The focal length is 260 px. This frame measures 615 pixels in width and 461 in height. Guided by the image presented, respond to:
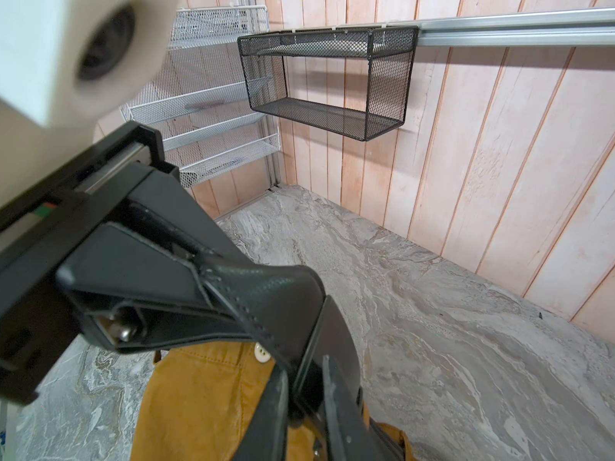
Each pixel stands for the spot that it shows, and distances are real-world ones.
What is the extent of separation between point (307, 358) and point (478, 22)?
1.414 ft

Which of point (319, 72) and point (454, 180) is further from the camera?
point (319, 72)

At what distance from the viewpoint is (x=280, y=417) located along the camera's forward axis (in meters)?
0.067

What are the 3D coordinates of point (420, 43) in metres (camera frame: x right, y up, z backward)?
(0.170, 0.263, -0.382)

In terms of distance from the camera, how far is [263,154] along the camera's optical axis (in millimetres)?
729

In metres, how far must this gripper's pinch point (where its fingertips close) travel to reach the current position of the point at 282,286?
0.032

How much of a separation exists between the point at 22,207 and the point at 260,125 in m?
0.704

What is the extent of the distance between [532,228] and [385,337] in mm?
287

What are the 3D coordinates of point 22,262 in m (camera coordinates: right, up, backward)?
(-0.077, -0.008, -0.070)

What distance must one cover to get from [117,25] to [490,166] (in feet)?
1.660

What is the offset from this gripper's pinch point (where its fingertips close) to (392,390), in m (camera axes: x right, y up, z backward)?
(0.117, -0.159, -0.265)

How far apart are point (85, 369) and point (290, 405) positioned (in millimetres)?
521

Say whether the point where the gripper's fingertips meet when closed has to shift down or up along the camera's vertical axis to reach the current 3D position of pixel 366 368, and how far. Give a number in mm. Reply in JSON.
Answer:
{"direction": "down", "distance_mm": 143}

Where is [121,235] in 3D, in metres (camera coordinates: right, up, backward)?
(-0.061, -0.001, -0.085)

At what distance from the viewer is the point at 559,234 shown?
1.266 ft

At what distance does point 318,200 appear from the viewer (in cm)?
75.7

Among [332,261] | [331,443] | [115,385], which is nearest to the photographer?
[331,443]

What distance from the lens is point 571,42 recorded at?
277 millimetres

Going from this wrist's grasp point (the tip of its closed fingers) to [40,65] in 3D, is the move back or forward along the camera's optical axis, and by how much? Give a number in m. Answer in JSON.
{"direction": "back", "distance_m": 0.056}

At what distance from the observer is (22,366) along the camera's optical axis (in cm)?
8.0

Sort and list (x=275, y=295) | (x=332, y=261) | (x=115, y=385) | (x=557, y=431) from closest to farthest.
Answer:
(x=275, y=295)
(x=557, y=431)
(x=115, y=385)
(x=332, y=261)

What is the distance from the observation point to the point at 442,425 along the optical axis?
1.069 feet

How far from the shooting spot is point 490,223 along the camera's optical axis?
0.455 m

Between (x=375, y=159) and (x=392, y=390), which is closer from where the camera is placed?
(x=392, y=390)

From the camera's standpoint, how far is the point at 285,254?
59.3cm

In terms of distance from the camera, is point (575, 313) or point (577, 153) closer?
point (577, 153)

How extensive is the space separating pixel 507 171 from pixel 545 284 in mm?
188
